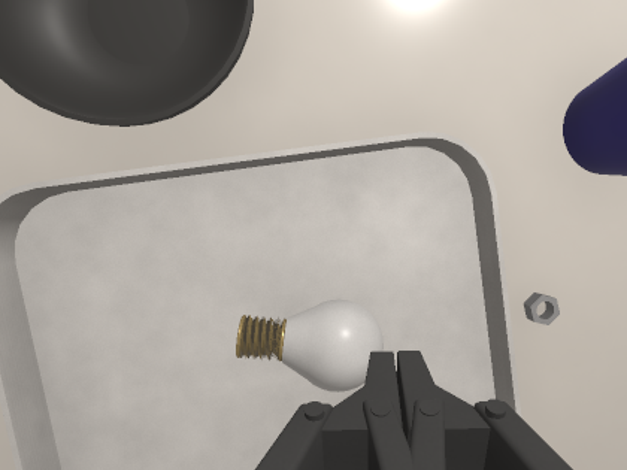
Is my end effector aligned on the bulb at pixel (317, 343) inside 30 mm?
no
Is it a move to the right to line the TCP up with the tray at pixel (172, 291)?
no
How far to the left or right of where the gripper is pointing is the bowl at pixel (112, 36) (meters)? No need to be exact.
Close to 0.16 m left.
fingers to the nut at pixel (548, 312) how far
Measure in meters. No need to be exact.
Something like 0.21 m.
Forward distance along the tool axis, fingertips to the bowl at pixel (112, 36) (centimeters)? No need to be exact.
19 cm from the fingertips.
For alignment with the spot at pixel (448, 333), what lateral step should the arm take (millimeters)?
Looks like 52 mm right.
